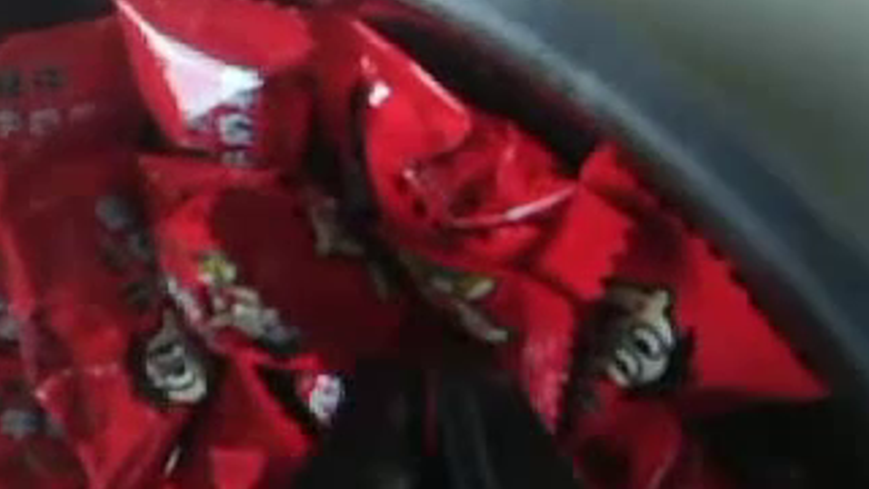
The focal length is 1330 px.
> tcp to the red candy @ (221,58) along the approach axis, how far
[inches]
1.5
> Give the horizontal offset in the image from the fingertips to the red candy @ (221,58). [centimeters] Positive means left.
+2.3
